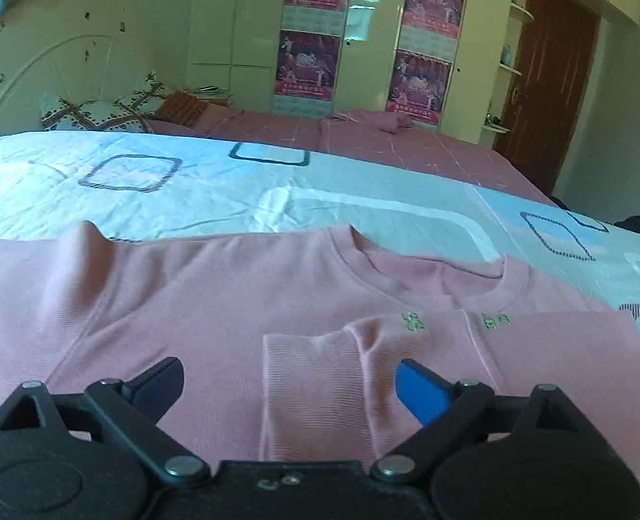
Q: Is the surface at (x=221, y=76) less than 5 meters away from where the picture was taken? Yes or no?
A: yes
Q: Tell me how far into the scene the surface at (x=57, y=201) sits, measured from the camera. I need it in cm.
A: 29.8 centimeters
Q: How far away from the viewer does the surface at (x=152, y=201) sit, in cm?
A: 32.4 centimeters
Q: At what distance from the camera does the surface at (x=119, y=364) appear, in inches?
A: 6.6 inches
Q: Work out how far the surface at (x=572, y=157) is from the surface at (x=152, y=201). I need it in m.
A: 3.737 meters
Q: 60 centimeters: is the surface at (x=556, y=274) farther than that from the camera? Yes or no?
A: no
